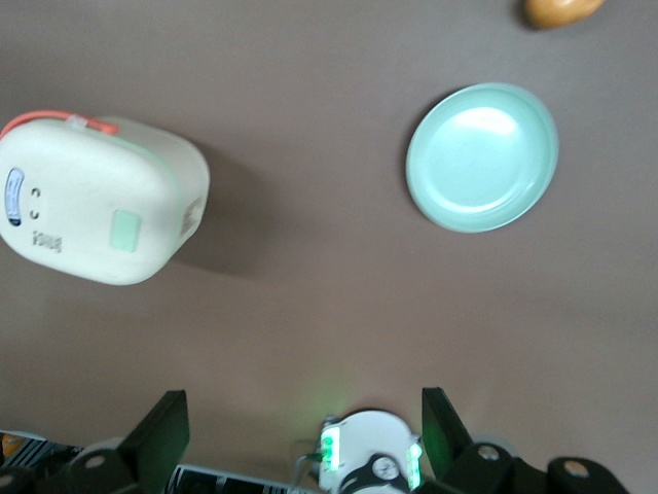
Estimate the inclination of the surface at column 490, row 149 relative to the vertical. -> 90 deg.
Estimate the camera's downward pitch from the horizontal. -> 69 deg.
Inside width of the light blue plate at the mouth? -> 18.7 centimetres.
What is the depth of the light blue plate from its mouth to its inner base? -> 1.5 centimetres.
